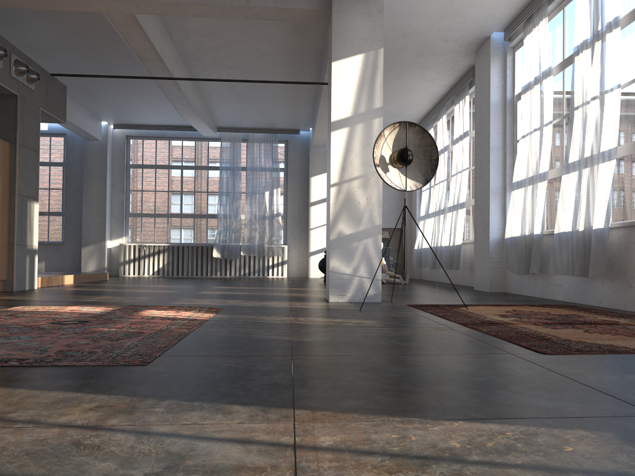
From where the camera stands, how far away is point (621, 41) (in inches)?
224

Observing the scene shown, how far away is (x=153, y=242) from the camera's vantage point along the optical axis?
575 inches

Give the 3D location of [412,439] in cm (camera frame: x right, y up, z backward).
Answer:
(19, -49, -143)

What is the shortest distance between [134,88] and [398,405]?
11.2 metres

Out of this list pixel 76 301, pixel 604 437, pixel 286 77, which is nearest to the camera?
pixel 604 437

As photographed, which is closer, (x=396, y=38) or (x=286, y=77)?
(x=396, y=38)

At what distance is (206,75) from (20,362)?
29.6 feet

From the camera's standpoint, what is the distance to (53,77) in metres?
8.70

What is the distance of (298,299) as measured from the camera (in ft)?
21.5

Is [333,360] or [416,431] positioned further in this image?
[333,360]

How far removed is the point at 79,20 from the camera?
8.08 metres

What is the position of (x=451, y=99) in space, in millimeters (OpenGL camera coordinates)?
(2365, 3217, -11730)

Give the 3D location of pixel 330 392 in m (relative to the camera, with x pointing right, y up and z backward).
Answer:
(-0.04, -0.50, -1.93)

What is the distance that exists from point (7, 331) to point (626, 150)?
5.62 meters

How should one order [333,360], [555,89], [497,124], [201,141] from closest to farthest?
[333,360] → [555,89] → [497,124] → [201,141]

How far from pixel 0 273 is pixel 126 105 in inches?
248

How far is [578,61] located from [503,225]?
9.23 feet

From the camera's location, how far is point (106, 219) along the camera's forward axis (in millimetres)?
14233

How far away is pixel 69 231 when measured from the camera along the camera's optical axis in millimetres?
14424

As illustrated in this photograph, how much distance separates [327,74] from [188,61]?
2668 millimetres

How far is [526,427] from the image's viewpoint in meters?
1.53

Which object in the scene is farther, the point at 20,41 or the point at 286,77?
the point at 286,77

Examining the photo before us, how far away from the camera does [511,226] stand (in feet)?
25.6
